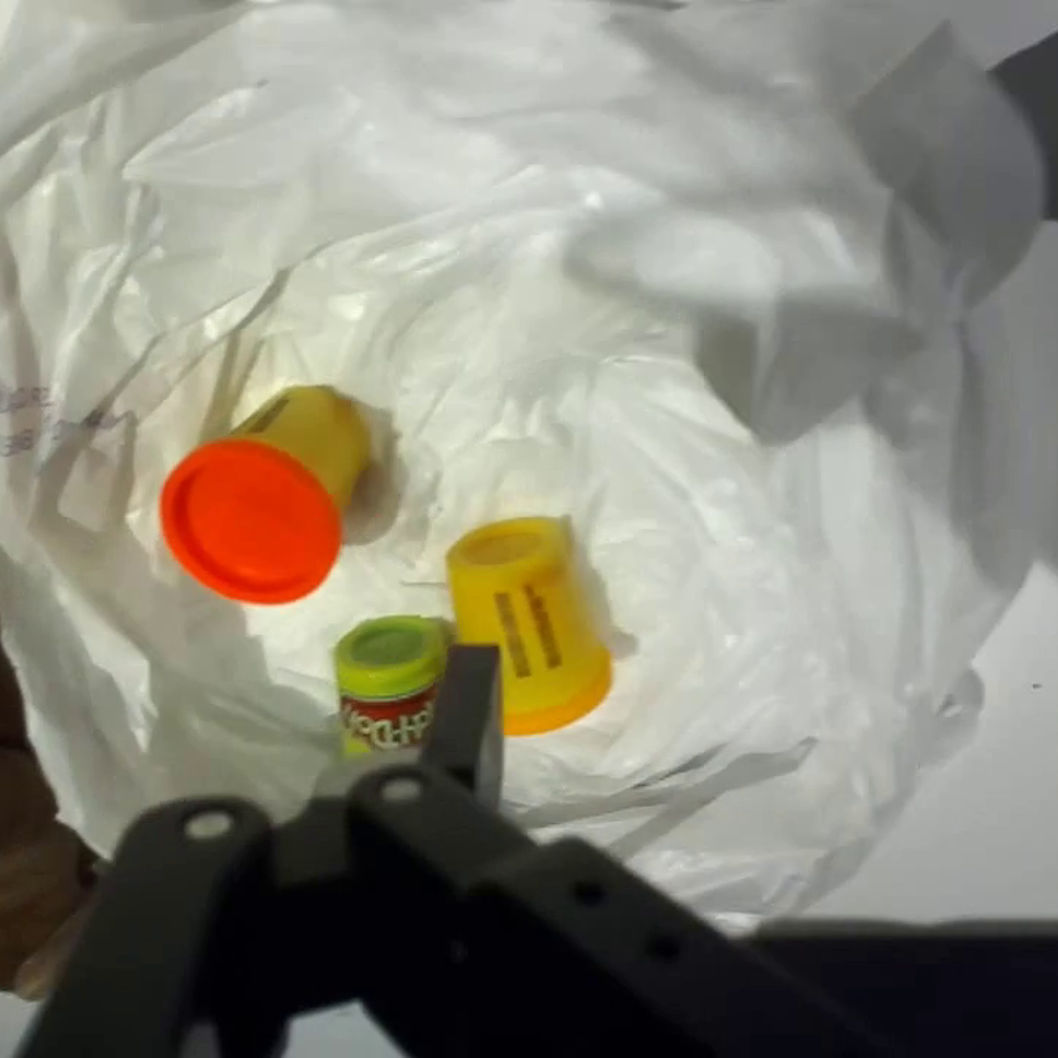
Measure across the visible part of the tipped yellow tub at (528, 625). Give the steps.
Real size: about 6.8 cm
Opposite edges: (494, 522), (560, 727)
Size in pixels = sqrt((560 - 494)^2 + (727 - 522)^2) = 215 px
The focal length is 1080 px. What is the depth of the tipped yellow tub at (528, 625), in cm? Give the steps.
Depth = focal length * real size / size in pixels = 1080 * 6.8 / 215 = 34.2 cm
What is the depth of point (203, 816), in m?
0.107
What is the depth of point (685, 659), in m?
0.366
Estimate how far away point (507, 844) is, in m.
0.104
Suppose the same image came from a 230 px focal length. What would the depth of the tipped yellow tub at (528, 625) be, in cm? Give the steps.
Depth = focal length * real size / size in pixels = 230 * 6.8 / 215 = 7.3 cm
